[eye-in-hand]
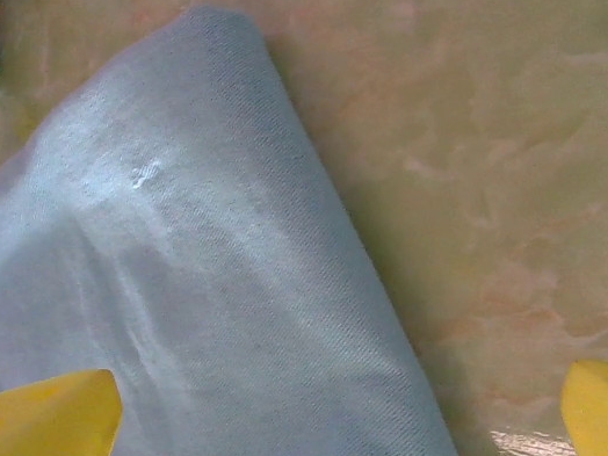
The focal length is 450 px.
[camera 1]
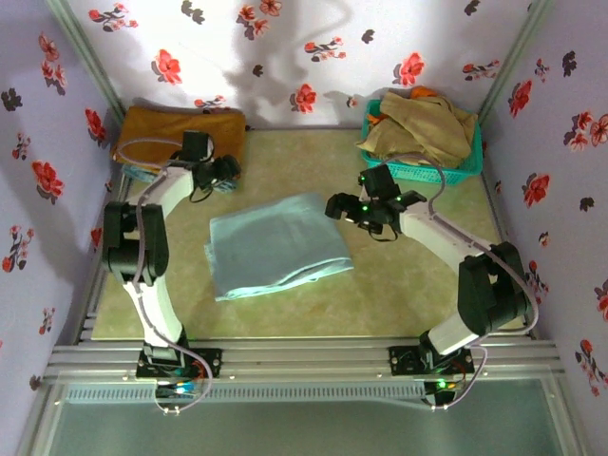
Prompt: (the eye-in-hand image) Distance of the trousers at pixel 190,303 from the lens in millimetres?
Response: 205

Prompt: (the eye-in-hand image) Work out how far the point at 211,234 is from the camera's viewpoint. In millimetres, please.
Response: 195

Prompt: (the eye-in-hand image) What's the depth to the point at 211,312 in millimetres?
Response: 200

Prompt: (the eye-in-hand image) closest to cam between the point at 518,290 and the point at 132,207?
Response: point at 518,290

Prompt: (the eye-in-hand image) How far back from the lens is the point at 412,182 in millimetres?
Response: 182

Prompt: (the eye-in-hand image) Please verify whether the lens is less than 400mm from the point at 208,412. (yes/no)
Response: Yes

